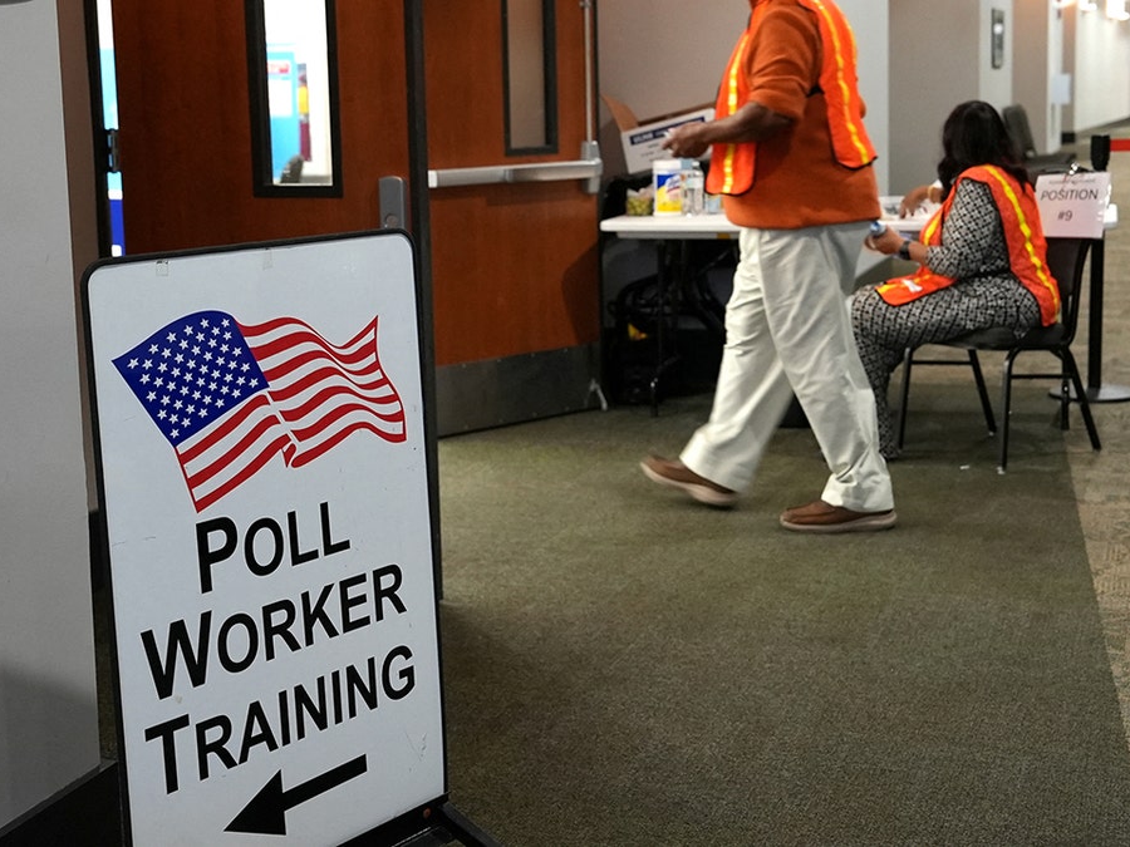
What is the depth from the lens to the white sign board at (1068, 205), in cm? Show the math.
Opposite edges: (1035, 196), (1110, 196)
Actual size parallel to the image plane ≈ 25.0 cm
Size in the image = 1110 - 1035 = 75 px
Focal length ≈ 1560 px
Depth = focal length * actual size / size in the image = 1560 * 25.0 / 75 = 520.0 cm
